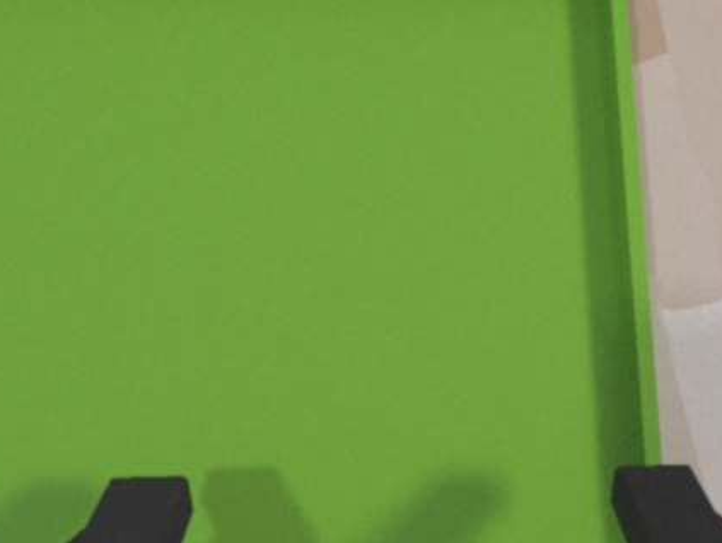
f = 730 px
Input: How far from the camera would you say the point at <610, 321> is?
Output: 12.8 cm.
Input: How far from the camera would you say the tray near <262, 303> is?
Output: 12.6 cm.
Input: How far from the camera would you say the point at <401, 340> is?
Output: 12.6 cm.
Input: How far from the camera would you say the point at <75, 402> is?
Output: 12.4 cm.
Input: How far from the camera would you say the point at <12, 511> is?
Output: 12.2 cm.
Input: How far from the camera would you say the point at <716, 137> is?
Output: 13.5 cm.
